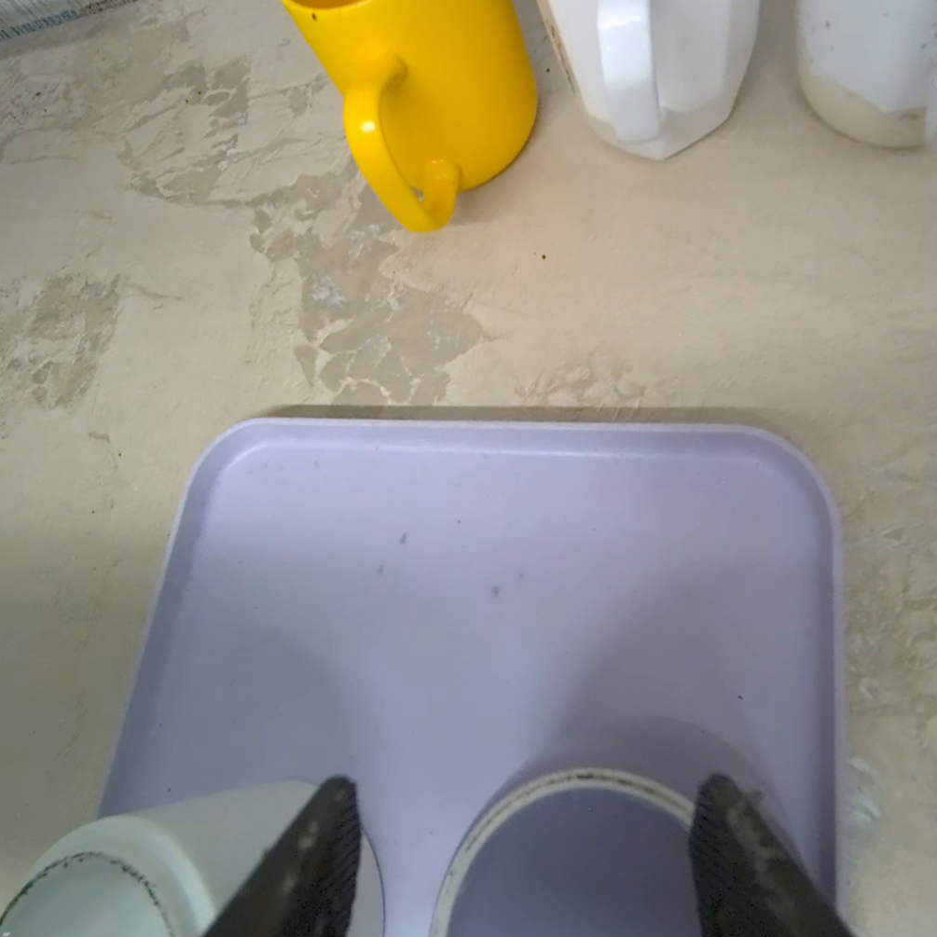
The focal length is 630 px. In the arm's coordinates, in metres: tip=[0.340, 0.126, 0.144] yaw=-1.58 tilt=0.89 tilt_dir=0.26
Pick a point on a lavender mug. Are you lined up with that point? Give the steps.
Lavender mug: pixel (571, 900)
Where the gripper would land, going straight down: (579, 796)
Offset right in the picture ≈ -0.004 m
Offset up in the picture ≈ -0.018 m
Picture right, in the arm's axes = (cos(yaw), sin(yaw)) = (cos(-1.58), sin(-1.58)) = (-0.009, -1.000)
Picture up, in the arm's axes = (-sin(yaw), cos(yaw)) = (1.000, -0.009)
Move = offset right × picture right + offset up × picture up = -0.004 × (-0.009, -1.000) + (-0.018) × (1.000, -0.009) = (-0.018, 0.004) m
Goal = tip + move = (0.340, 0.126) + (-0.018, 0.004) = (0.322, 0.130) m
Distance to move = √((-0.018)² + 0.004²) = 0.018 m
Lined up (within 0.02 m)? 0.018 < 0.02, so yes
